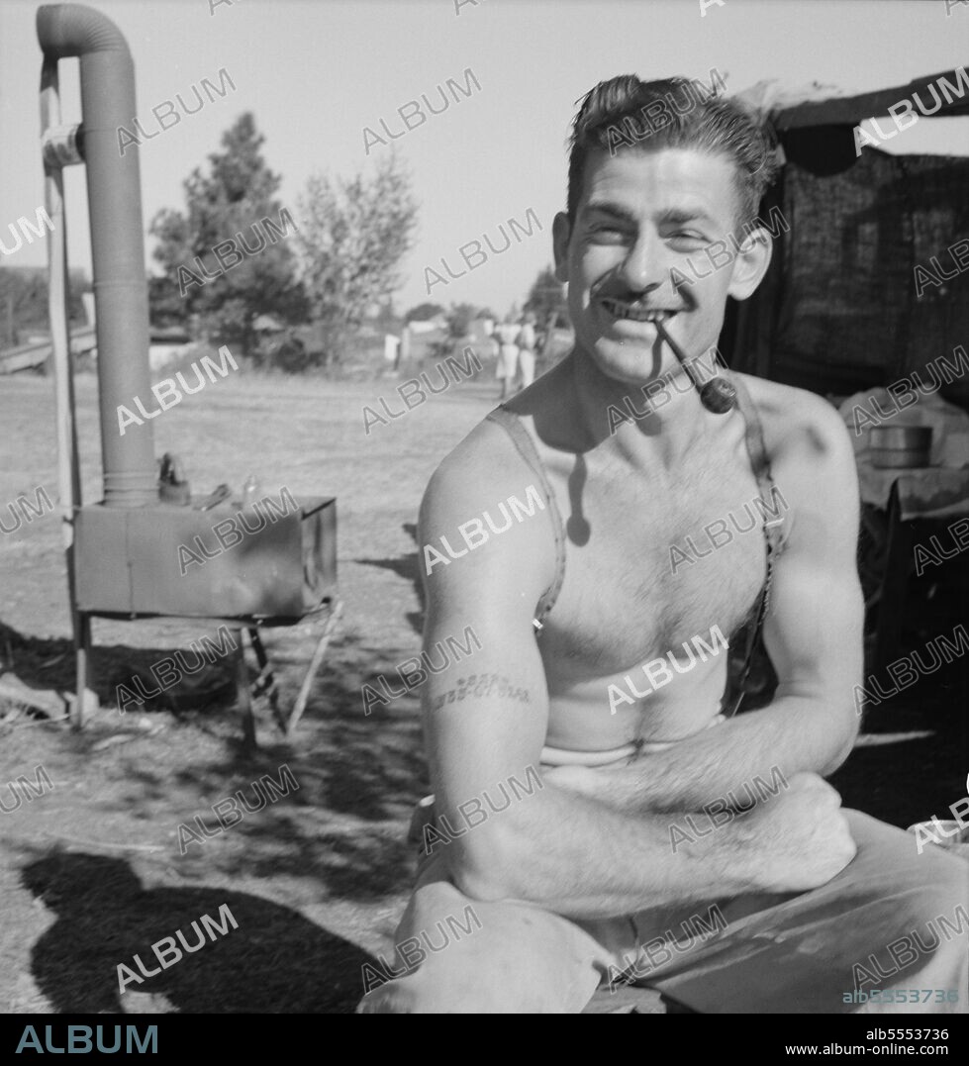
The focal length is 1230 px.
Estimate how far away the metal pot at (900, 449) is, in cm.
580.5
